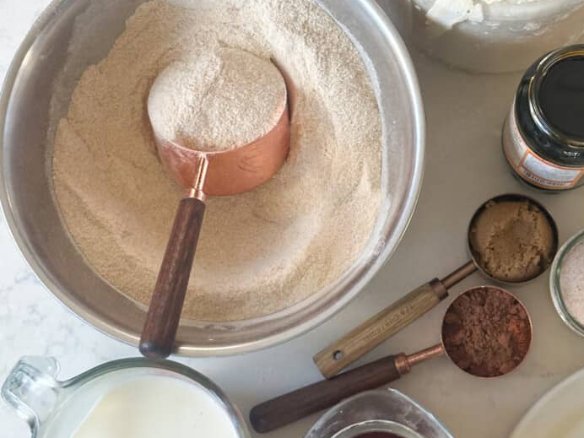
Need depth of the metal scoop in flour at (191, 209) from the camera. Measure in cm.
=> It's about 70.7 cm away.
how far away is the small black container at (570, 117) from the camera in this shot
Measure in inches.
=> Close to 28.6 in.
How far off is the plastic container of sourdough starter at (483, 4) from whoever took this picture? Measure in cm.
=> It's 70.0 cm away.
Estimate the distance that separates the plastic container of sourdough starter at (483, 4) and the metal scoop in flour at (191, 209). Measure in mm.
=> Estimated: 188 mm.
